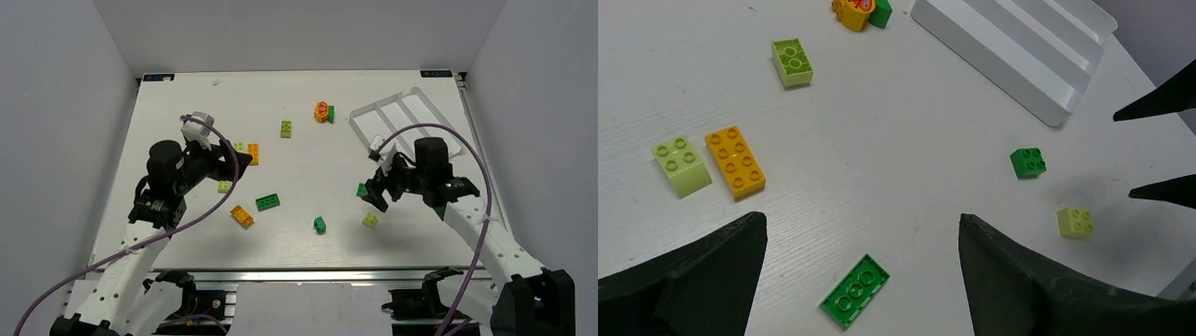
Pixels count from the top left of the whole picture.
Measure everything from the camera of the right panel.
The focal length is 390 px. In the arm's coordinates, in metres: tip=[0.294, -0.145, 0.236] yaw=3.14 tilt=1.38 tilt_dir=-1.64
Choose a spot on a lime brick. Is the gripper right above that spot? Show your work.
Lime brick: at (682, 165)
Spot straight below the gripper: (790, 309)
Offset right in the image ≈ -0.110 m
Offset up in the image ≈ 0.112 m
Image right, in the arm's axes = (cos(yaw), sin(yaw)) = (cos(3.14), sin(3.14)) = (-1.000, 0.002)
Image up, in the arm's axes = (-sin(yaw), cos(yaw)) = (-0.002, -1.000)
Move = offset right · image right + offset up · image up = -0.110 · (-1.000, 0.002) + 0.112 · (-0.002, -1.000) = (0.110, -0.112) m
Goal = tip + move = (0.294, -0.145) + (0.110, -0.112) = (0.404, -0.257) m
Distance to move = √(0.110² + (-0.112)²) = 0.157 m
Lined up (within 0.02 m)? 0.157 ≥ 0.02, so no
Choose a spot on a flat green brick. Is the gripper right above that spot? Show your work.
Flat green brick: at (855, 290)
Spot straight below the gripper: (790, 309)
Offset right in the image ≈ 0.057 m
Offset up in the image ≈ 0.018 m
Image right, in the arm's axes = (cos(yaw), sin(yaw)) = (cos(3.14), sin(3.14)) = (-1.000, 0.002)
Image up, in the arm's axes = (-sin(yaw), cos(yaw)) = (-0.002, -1.000)
Move = offset right · image right + offset up · image up = 0.057 · (-1.000, 0.002) + 0.018 · (-0.002, -1.000) = (-0.057, -0.018) m
Goal = tip + move = (0.294, -0.145) + (-0.057, -0.018) = (0.237, -0.163) m
Distance to move = √((-0.057)² + (-0.018)²) = 0.060 m
Lined up (within 0.02 m)? 0.060 ≥ 0.02, so no
